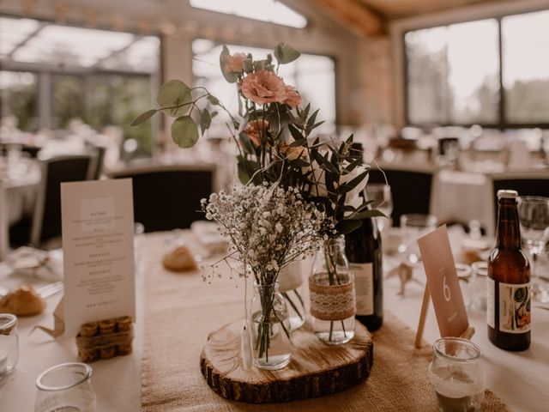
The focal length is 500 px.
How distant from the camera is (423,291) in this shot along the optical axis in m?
1.25

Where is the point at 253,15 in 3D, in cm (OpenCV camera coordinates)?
(-34, -308, 800)

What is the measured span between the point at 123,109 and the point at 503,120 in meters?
9.01

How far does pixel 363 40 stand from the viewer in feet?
29.4

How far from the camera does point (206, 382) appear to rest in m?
0.83

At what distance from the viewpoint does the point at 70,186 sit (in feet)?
3.05

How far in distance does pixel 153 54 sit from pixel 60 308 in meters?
9.83

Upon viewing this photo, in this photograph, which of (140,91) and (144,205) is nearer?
(144,205)

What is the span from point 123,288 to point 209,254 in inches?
23.4

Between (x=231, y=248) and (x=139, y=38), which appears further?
(x=139, y=38)

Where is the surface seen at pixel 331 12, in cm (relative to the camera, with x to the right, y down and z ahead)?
(95, -321, 823)

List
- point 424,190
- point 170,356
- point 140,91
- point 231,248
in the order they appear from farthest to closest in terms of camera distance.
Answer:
point 140,91 > point 424,190 > point 170,356 > point 231,248

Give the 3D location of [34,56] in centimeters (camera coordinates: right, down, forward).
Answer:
(-492, -307, 1016)

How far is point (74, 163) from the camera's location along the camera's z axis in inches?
114

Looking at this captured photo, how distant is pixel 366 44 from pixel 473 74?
209 centimetres

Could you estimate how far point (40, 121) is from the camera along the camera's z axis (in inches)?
488

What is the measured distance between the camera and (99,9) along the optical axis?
6438 mm

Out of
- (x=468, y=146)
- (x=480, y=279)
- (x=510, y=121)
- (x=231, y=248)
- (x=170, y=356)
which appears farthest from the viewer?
(x=510, y=121)

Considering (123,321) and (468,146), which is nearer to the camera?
(123,321)

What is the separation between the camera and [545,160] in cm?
388

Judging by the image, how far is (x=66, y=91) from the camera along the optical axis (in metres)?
12.6

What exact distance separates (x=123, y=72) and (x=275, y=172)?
11.8m

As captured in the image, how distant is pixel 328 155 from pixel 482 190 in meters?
2.85
